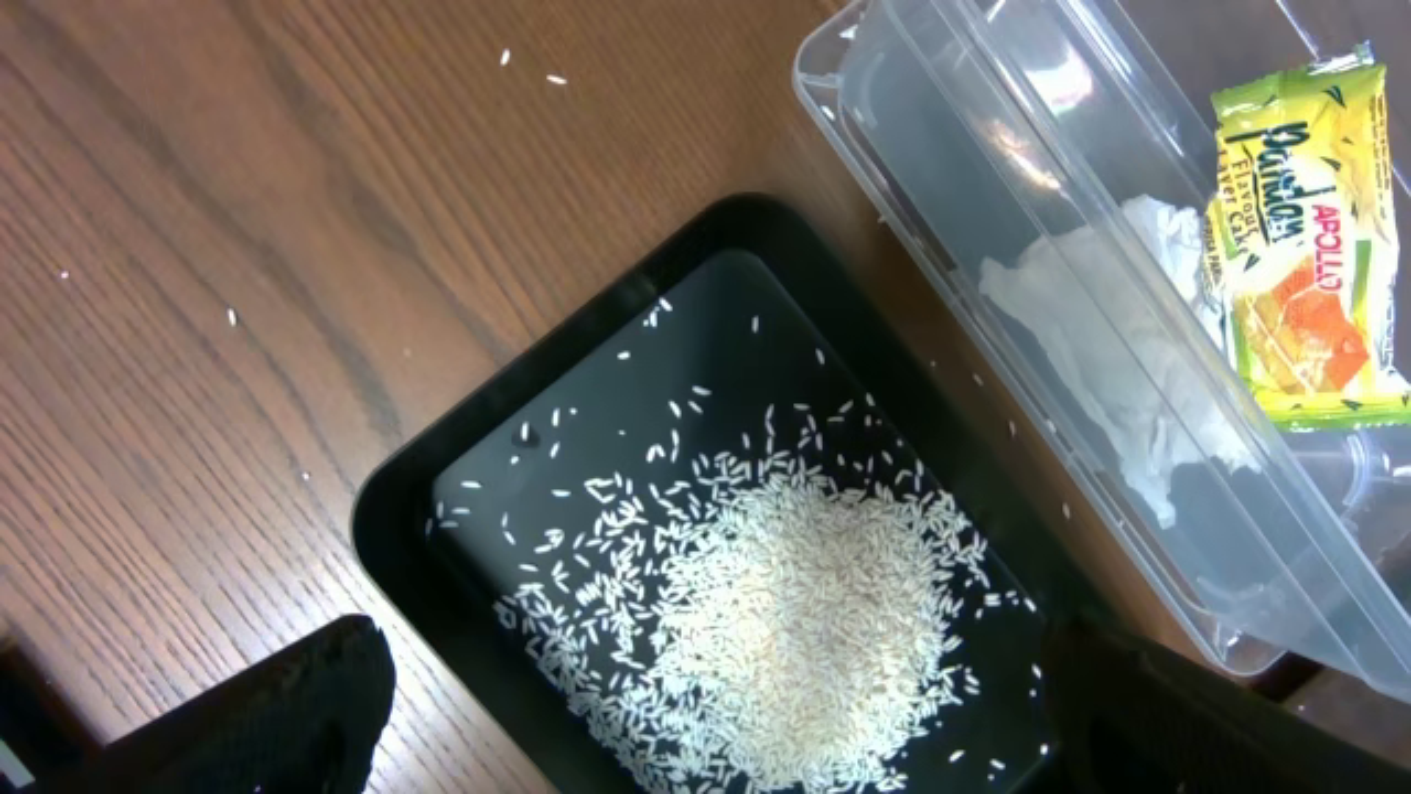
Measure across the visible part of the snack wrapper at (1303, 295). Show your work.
Physical size ~ 13.0 cm
Edge pixels: (1285, 71), (1315, 427)
Size in the image = sqrt((1315 - 1285)**2 + (427 - 71)**2) = 357 px
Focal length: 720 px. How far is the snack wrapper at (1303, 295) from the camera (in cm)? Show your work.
Distance = focal length * physical size / size in the image = 720 * 13.0 / 357 = 26.2 cm
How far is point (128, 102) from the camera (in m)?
0.260
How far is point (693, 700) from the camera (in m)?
0.277
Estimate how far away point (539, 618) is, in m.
0.270
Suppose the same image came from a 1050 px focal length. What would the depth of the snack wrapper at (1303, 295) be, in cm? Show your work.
Distance = focal length * physical size / size in the image = 1050 * 13.0 / 357 = 38.2 cm
